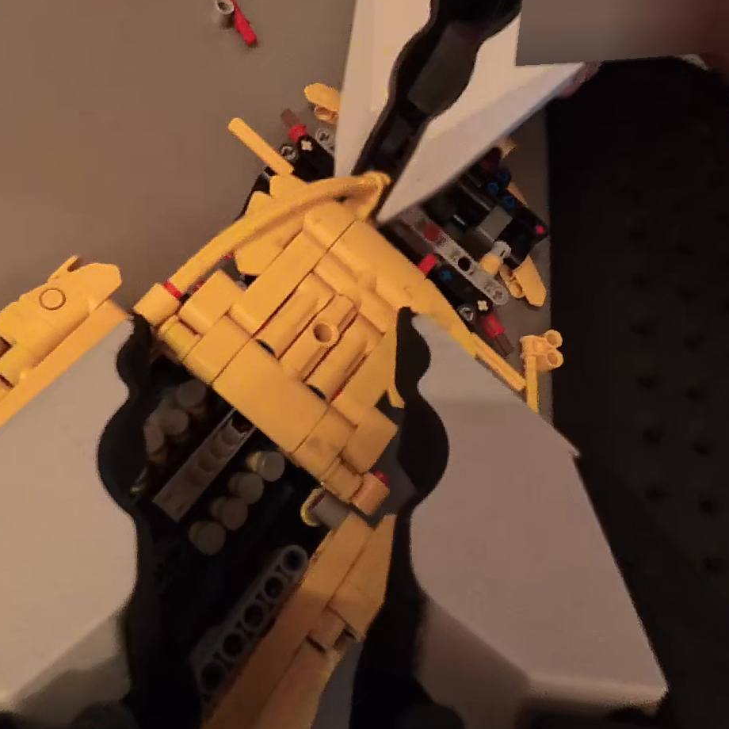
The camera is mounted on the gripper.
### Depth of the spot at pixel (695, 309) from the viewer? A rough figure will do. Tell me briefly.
The z-distance from the camera to the spot at pixel (695, 309) is 28 cm.

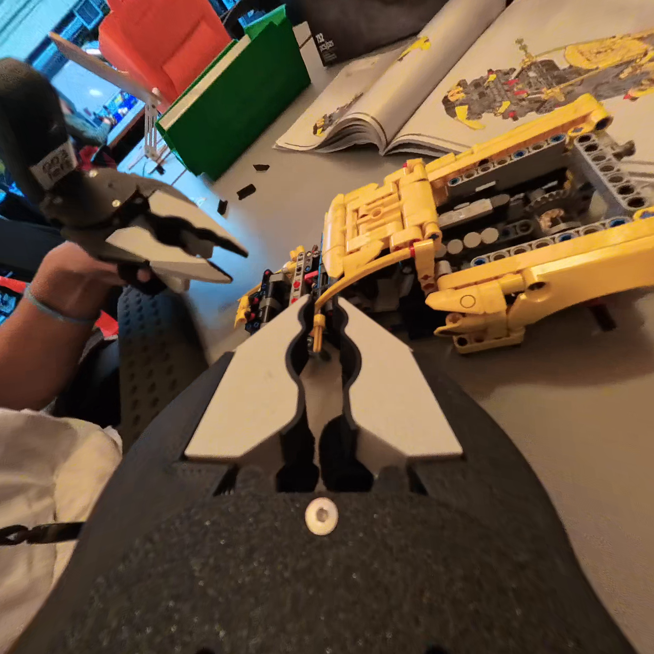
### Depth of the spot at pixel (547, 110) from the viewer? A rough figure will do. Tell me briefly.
The z-distance from the camera to the spot at pixel (547, 110) is 20 cm.

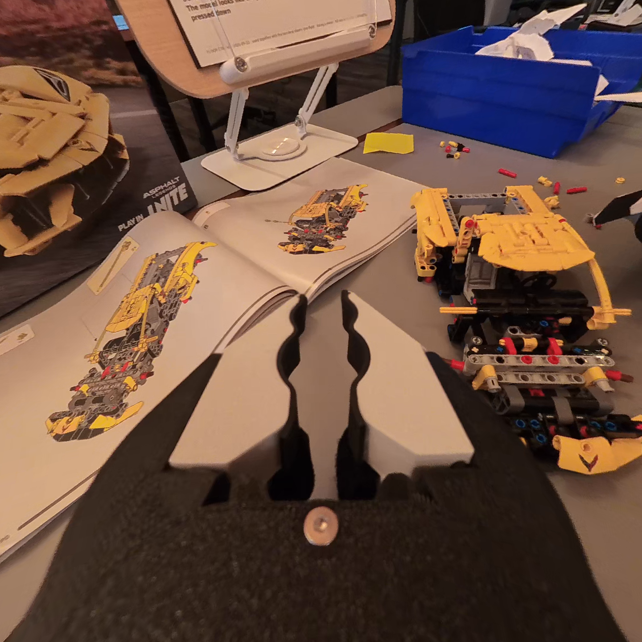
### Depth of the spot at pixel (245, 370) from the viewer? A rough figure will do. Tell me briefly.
The z-distance from the camera to the spot at pixel (245, 370) is 9 cm.

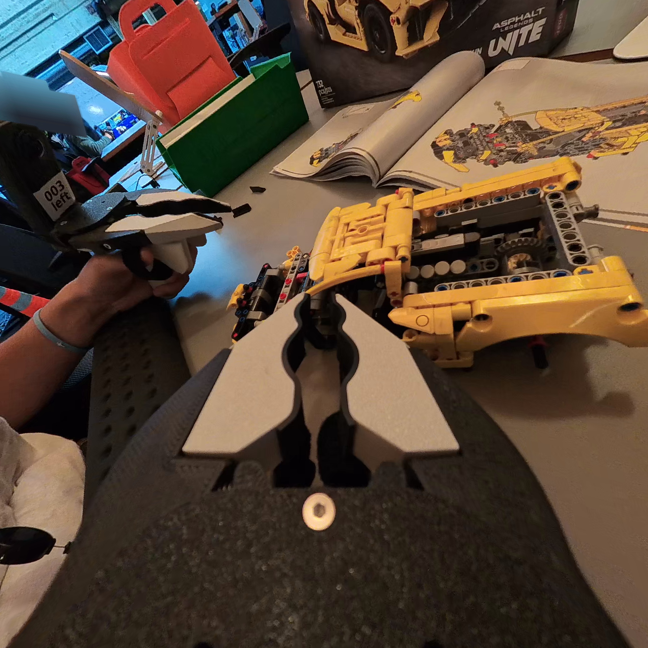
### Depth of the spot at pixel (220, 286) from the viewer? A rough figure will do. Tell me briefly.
The z-distance from the camera to the spot at pixel (220, 286) is 33 cm.

